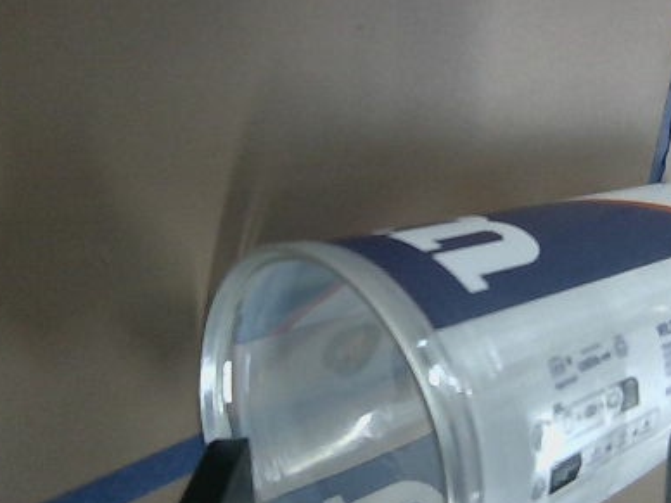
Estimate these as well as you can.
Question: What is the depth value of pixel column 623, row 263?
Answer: 175 mm.

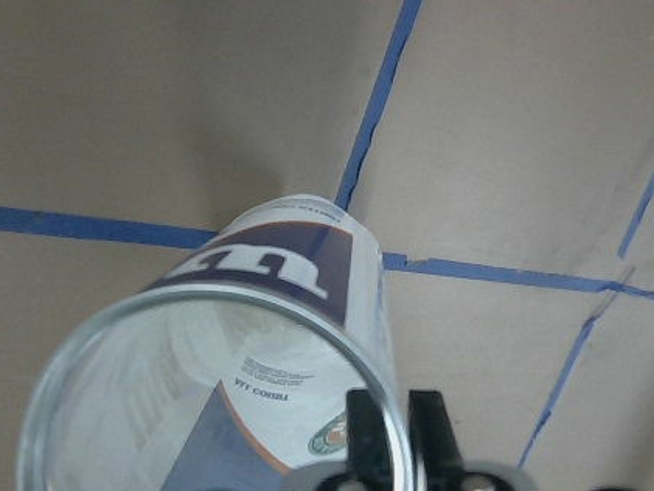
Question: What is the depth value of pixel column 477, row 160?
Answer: 391 mm.

